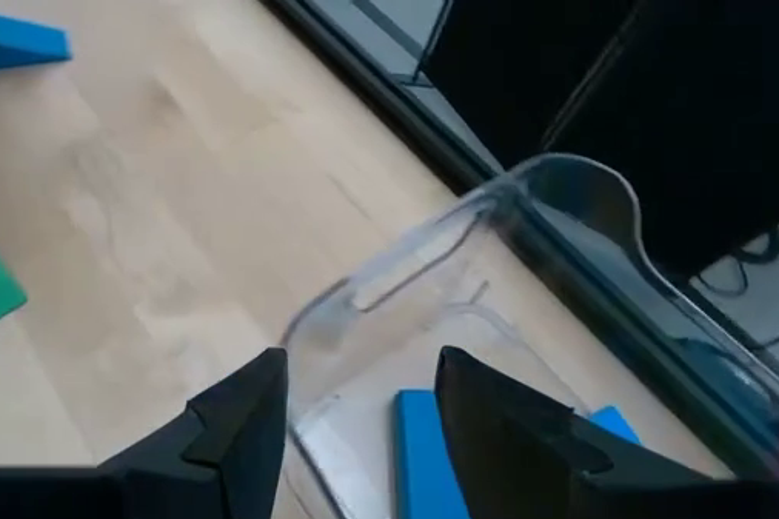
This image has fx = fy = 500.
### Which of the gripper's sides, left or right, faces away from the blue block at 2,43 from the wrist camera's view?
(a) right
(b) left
(a) right

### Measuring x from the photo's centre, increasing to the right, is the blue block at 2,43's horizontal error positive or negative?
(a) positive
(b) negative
(b) negative

